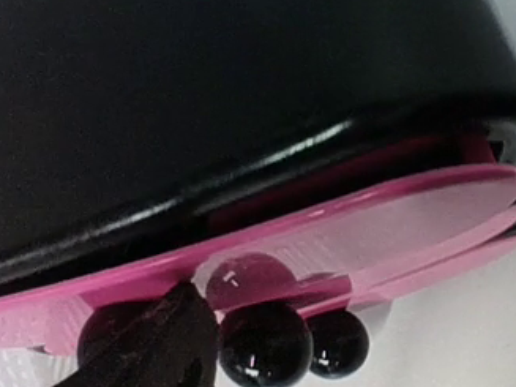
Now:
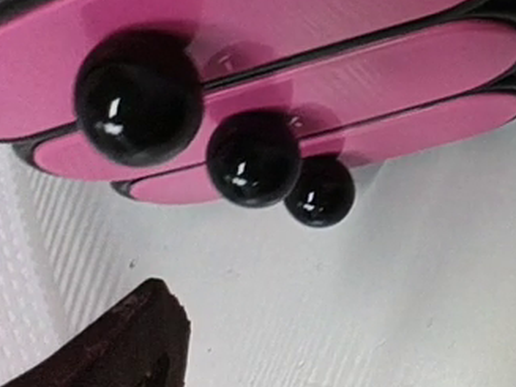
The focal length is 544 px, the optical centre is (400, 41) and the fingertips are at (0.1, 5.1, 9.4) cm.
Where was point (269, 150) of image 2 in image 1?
[279, 340]
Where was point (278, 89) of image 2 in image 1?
[277, 280]
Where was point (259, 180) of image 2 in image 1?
[272, 370]
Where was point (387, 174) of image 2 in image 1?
[397, 310]
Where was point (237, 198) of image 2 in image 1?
[251, 386]
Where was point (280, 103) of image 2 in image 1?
[284, 293]
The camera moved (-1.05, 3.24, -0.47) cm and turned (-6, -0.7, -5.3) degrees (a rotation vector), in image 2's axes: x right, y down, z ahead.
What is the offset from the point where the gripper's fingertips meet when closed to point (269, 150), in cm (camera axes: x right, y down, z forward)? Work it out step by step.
Same point in image 1: (279, 340)
Lens distortion: too large to triangulate
Estimated depth ≈ 15.2 cm
Right of the camera ≈ -3.8 cm
Down from the camera ≈ 3.2 cm
From the fingertips = (right, down, depth) − fingertips = (-3.8, 3.2, 15.2) − (0.1, 5.1, 9.4) = (-3.9, -1.9, 5.8) cm
Would the fingertips close on that exact spot? no
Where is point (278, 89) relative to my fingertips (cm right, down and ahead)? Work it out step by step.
Same point in image 1: (277, 280)
Lens distortion: too large to triangulate
Estimated depth ≈ 14.8 cm
Right of the camera = (x − centre x) × depth ÷ focal length = (278 − 400) × 14.8 ÷ 544 = -3.3 cm
Down from the camera = (y − centre y) × depth ÷ focal length = (89 − 41) × 14.8 ÷ 544 = 1.3 cm
From the fingertips = (right, down, depth) − fingertips = (-3.3, 1.3, 14.8) − (0.1, 5.1, 9.4) = (-3.4, -3.8, 5.4) cm
Would the fingertips close on that exact spot? no
